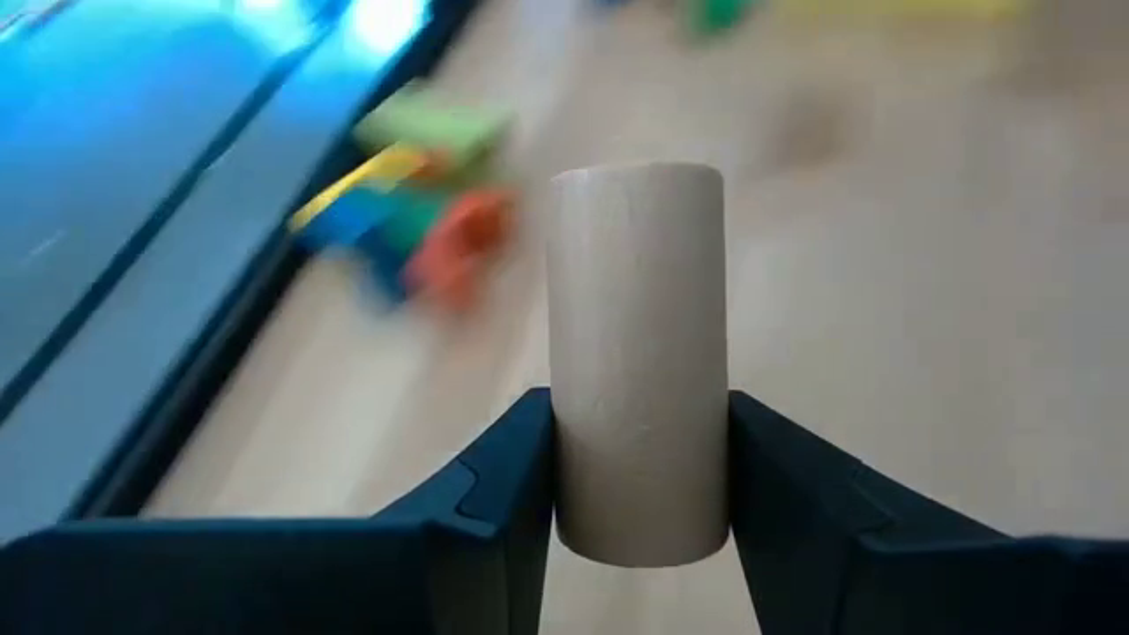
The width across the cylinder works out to 1.1 in.
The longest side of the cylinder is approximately 2.3 in.
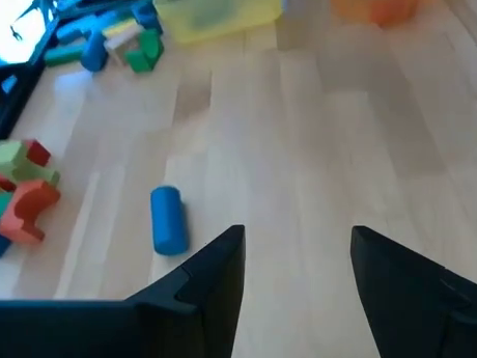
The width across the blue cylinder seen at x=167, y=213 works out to 1.1 in.
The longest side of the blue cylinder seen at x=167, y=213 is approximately 2.6 in.
